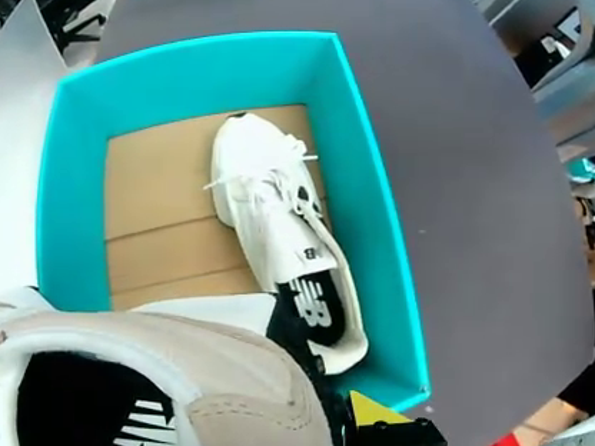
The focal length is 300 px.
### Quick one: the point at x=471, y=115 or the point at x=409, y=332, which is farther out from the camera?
point at x=471, y=115

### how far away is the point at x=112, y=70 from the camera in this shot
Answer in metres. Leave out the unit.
0.242

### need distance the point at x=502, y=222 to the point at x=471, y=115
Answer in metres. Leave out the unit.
0.215

